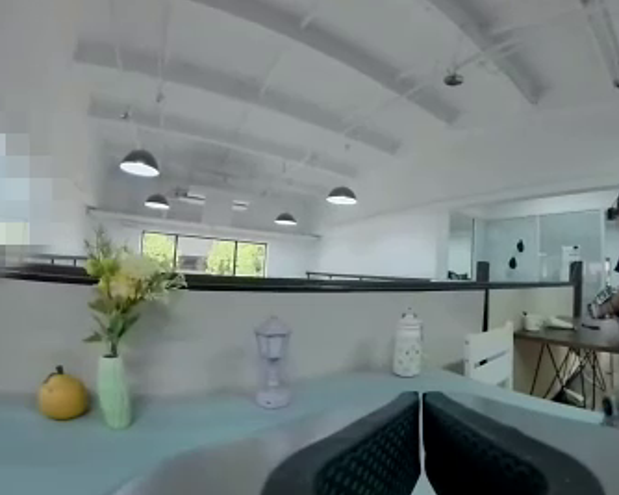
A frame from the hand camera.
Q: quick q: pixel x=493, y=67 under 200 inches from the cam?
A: yes
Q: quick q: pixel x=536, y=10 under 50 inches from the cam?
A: no
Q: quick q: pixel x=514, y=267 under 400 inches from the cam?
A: yes
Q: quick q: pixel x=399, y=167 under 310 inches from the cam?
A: yes
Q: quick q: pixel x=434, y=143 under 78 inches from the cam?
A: no
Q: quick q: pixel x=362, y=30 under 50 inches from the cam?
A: no
